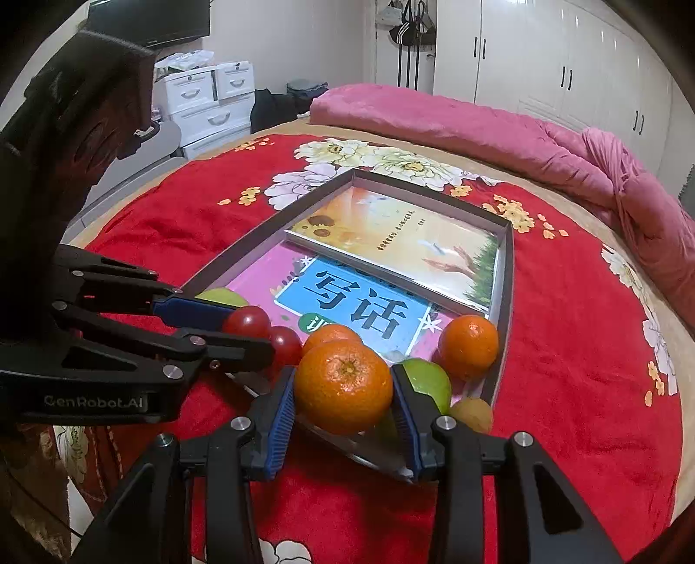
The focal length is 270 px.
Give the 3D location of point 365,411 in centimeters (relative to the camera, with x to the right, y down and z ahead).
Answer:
(0.8, 4.0, 9.4)

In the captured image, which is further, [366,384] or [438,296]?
[438,296]

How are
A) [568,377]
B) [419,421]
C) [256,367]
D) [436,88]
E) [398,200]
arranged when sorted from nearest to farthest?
1. [419,421]
2. [256,367]
3. [568,377]
4. [398,200]
5. [436,88]

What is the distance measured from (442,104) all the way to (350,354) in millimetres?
822

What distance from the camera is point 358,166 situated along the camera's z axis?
1.298 ft

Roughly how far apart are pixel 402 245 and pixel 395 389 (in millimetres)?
182

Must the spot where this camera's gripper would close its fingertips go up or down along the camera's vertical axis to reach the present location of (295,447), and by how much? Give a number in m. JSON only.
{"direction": "down", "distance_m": 0.050}

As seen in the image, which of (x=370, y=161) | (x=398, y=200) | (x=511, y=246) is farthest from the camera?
(x=370, y=161)

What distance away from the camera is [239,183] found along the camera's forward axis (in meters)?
0.35

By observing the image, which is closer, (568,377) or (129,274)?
(129,274)

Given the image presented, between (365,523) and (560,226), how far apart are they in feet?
1.45

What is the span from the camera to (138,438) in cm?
13.0

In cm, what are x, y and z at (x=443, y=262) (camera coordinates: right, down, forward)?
(9.4, -3.9, 23.9)

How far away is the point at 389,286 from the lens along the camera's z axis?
0.743ft

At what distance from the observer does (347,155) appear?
0.42 metres

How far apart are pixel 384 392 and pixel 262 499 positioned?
10.4cm

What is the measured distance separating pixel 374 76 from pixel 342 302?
355.6cm

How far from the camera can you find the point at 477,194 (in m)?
0.35

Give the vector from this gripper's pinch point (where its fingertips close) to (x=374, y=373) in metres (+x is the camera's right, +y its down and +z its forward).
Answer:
(0.010, -0.010, -0.030)

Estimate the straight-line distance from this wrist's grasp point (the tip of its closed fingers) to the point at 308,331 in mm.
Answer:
73

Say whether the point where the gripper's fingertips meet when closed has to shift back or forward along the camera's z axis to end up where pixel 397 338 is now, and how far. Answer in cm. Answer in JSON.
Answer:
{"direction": "forward", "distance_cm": 6.3}

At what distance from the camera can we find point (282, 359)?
0.15 metres

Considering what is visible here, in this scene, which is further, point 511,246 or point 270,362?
point 511,246

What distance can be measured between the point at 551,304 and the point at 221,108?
160.3 cm

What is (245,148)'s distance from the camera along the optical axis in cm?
48.6

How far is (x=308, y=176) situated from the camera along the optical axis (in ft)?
1.21

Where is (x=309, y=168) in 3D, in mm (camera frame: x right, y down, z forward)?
(-56, -215, 385)
